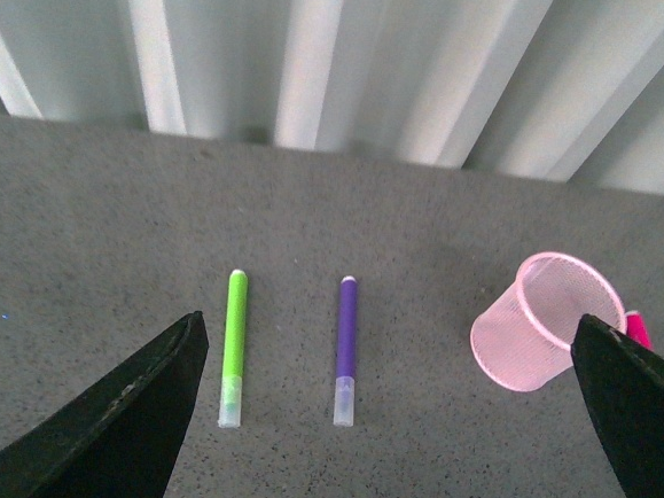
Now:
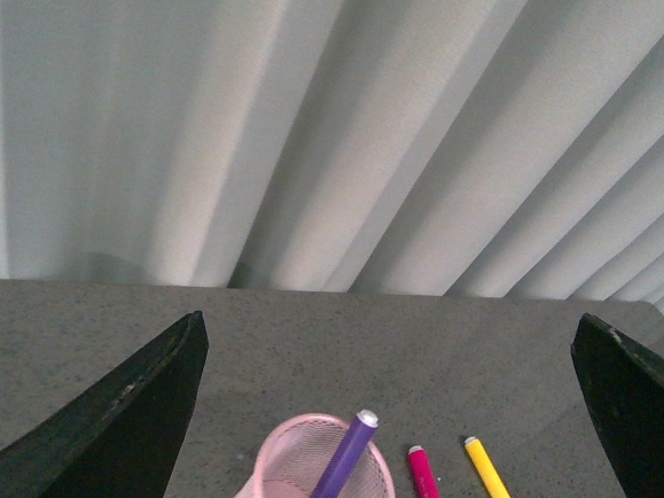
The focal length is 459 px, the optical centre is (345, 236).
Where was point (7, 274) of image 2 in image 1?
[312, 148]
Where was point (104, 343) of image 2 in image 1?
[380, 200]
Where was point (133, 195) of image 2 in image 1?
[396, 88]
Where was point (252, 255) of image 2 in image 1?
[484, 143]
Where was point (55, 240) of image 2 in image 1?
[344, 123]
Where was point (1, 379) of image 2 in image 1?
[322, 215]
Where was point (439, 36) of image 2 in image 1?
out of view
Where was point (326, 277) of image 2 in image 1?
[550, 165]
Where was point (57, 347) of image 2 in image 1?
[351, 199]
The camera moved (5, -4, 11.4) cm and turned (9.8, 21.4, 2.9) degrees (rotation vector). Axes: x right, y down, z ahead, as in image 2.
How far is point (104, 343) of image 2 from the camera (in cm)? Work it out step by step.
Match in image 1: (380, 200)
Lens distortion: small
With the camera's turn undone = (380, 200) rotated by (-9.8, -21.4, -2.9) degrees = (204, 283)
Shift in x = 204 - 104 = 100 px
Pixels from centre = 204 - 345 = -141 px
Depth = (focal length × move right - pixels from centre × move ahead) / shift = (459 × 5 - (-141) × 11.4) / 100 = (2295 - (-1607.4)) / 100 = 3902.4 / 100 = 39.0 cm
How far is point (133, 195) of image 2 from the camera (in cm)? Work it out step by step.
Match in image 1: (396, 88)
Lens distortion: small
With the camera's turn undone = (396, 88) rotated by (-9.8, -21.4, -2.9) degrees = (217, 171)
Shift in x = 217 - 133 = 84 px
Pixels from centre = 217 - 345 = -128 px
Depth = (focal length × move right - pixels from centre × move ahead) / shift = (459 × 5 - (-128) × 11.4) / 84 = (2295 - (-1459.2)) / 84 = 3754.2 / 84 = 44.7 cm
